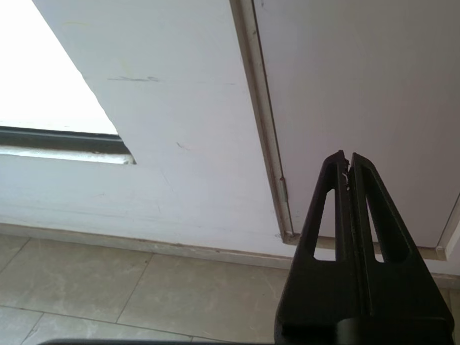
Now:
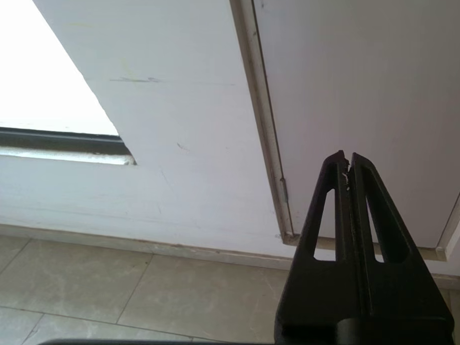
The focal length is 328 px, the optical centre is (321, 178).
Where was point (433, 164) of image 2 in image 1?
[433, 164]
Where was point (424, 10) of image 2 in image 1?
[425, 9]
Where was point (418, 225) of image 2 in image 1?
[418, 225]
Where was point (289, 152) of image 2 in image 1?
[289, 151]
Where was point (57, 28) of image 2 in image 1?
[55, 27]
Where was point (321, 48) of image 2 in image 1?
[321, 48]
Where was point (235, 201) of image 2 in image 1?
[234, 200]
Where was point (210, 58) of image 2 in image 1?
[210, 58]
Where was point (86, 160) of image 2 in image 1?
[85, 160]
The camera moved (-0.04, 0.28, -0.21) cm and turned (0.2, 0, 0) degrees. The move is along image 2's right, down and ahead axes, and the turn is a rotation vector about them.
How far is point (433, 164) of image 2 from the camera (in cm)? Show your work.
In image 1: (433, 164)
Lens distortion: small
With the camera's turn undone = (433, 164) rotated by (-0.2, 0, 0) degrees = (433, 165)
Shift in y = 165 − 164 = 1 px, too small to triangulate
Estimated depth ≈ 85.9 cm
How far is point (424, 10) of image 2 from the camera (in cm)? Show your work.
In image 1: (425, 9)
Lens distortion: small
With the camera's turn undone = (425, 9) rotated by (-0.2, 0, 0) degrees = (425, 10)
Shift in x = 425 − 424 = 1 px, too small to triangulate
Estimated depth ≈ 59.7 cm
